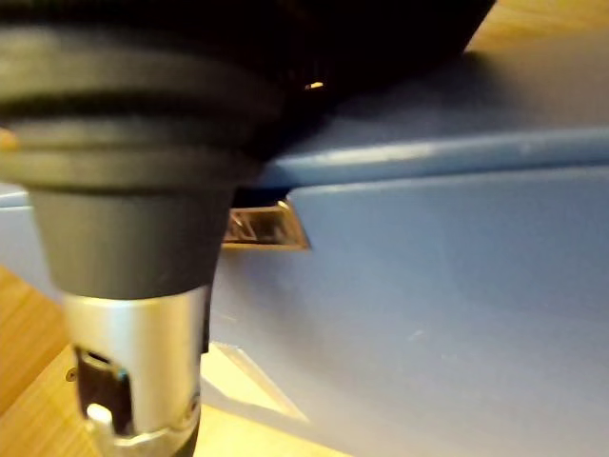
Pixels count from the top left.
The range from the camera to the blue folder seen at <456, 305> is 0.076 metres.
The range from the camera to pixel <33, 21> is 0.045 metres.
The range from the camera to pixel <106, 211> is 0.057 metres.
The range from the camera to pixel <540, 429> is 0.123 metres.
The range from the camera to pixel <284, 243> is 0.081 metres.
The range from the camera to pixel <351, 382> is 0.121 metres.
